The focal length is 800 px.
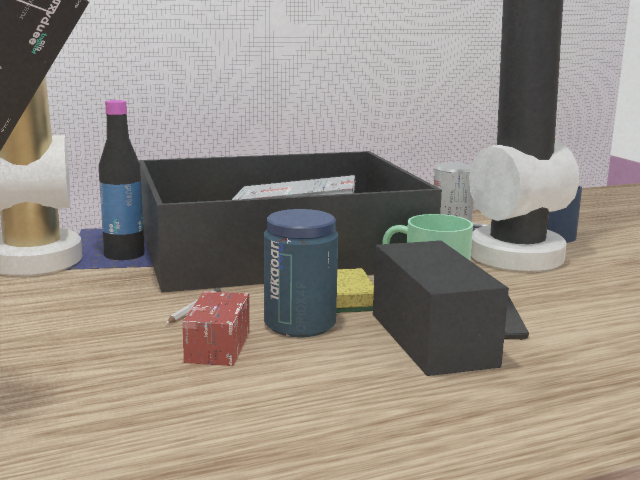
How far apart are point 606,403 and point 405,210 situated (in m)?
0.427

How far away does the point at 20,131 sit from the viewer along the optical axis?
105.7 cm

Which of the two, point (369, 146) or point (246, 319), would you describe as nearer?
point (246, 319)

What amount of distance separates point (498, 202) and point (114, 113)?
0.568m

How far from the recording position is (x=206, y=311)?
0.875 meters

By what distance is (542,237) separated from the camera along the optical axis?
119.1cm

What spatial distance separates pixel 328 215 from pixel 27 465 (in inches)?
16.97

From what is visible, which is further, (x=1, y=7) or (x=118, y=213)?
(x=118, y=213)

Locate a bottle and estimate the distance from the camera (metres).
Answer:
[120, 188], 1.154 metres

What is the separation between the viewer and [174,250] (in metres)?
1.050

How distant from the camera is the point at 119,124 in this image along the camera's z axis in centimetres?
114.3

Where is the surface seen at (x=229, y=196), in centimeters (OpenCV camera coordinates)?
(-15.4, -7.4, 135.4)

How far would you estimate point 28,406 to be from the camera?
0.767 metres

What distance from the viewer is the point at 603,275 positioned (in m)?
1.163

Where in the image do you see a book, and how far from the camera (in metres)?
(299, 188), 1.211 metres

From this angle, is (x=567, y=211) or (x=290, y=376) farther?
(x=567, y=211)

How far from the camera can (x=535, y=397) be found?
803mm

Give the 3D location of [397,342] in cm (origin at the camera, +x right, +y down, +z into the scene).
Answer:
(9.0, 11.8, 92.1)

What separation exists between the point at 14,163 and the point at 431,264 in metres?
0.583
